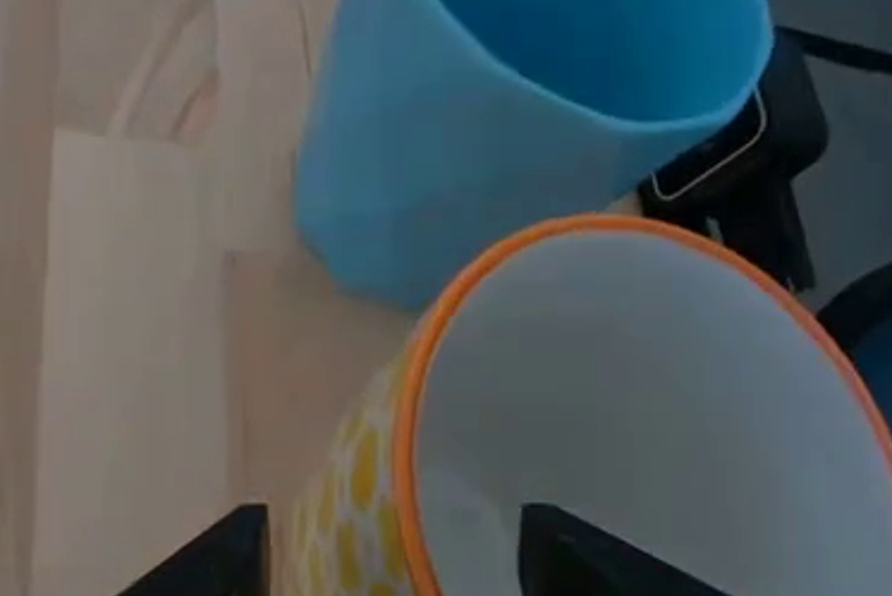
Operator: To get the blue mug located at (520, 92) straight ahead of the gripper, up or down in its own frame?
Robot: up
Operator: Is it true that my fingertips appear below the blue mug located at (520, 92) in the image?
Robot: yes
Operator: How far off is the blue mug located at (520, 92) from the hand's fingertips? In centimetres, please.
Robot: 9.0cm
